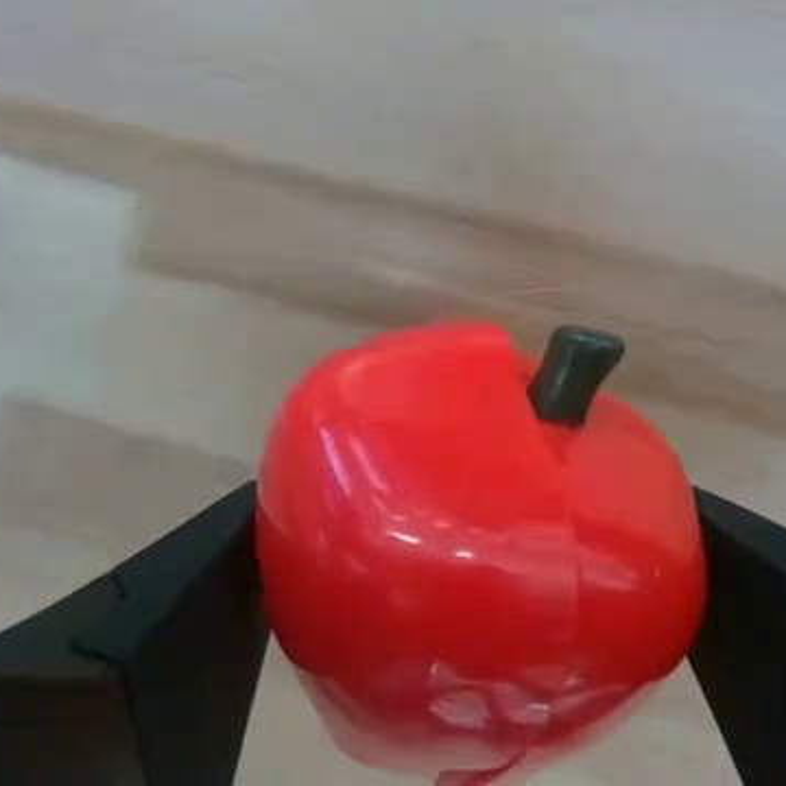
Up or down, going by the wrist camera, to point the end effector at the dark stem at x=570, y=374? Use a full sentence.
=> In image space, the end effector points at the dark stem at x=570, y=374 after moving up.
Compute the distance between the fingertips and the red apple at x=474, y=544. Use a full sentence.
=> Measured from the fingertips, the red apple at x=474, y=544 is 3.6 centimeters away.
L/R offset to the dark stem at x=570, y=374 from the tips? Use a full sentence.
=> To be in line with the dark stem at x=570, y=374, the fingertips should slide 0.7 centimeters right.
